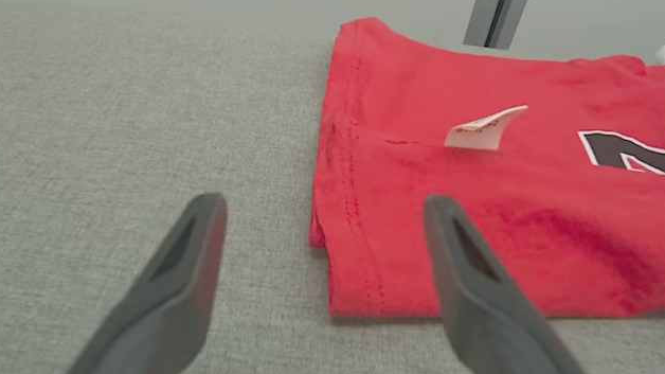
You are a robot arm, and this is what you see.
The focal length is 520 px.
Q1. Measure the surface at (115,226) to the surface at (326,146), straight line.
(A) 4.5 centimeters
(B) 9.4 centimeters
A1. B

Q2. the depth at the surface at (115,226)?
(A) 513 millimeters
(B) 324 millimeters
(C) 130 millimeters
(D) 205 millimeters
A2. D

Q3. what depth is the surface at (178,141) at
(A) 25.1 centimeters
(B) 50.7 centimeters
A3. A

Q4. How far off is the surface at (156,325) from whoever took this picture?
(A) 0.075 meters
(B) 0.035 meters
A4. A

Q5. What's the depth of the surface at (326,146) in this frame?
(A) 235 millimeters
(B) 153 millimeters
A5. A

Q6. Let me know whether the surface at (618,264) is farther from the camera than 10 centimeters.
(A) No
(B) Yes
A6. B

